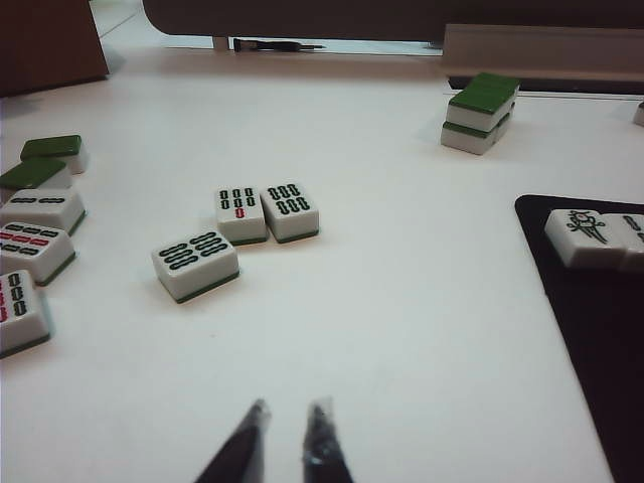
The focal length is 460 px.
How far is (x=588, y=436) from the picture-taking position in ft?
0.714

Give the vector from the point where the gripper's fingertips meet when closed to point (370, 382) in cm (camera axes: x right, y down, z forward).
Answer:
(3.0, 3.6, 14.5)

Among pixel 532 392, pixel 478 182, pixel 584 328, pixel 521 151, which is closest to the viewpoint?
pixel 532 392

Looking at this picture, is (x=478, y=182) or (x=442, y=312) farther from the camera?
(x=478, y=182)

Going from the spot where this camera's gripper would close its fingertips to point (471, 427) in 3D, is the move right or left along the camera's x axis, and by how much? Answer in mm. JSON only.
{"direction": "right", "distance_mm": 77}

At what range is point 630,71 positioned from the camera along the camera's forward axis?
0.646 meters

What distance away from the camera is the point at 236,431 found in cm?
21.7

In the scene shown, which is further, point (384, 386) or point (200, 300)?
point (200, 300)

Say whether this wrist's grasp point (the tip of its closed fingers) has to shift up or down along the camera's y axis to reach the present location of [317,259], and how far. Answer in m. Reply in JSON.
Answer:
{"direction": "up", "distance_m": 0.026}

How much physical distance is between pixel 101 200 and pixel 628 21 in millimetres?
712

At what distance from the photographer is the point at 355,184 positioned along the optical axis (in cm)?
39.8

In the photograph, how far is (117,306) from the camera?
0.282m

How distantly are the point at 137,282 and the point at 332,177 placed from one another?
0.615 ft

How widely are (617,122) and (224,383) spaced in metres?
0.509

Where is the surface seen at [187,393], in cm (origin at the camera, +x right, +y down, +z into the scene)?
(-7.3, 7.7, 23.4)

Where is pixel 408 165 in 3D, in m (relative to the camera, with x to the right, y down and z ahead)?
(0.072, -0.072, 0.426)

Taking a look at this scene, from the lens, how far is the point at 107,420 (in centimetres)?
22.2

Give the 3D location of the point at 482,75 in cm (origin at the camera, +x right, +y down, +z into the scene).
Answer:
(16.3, -17.9, 49.1)

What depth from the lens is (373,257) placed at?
0.320 m

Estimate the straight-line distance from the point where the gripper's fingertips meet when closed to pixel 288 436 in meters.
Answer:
0.133

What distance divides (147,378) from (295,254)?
0.126 metres

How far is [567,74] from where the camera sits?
2.109 feet

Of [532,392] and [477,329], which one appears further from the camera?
[477,329]

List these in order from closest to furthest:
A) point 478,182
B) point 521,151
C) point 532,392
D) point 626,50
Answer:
point 532,392 → point 478,182 → point 521,151 → point 626,50

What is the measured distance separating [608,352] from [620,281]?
6.9cm

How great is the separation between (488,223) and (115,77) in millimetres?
515

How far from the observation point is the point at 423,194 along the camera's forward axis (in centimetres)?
38.6
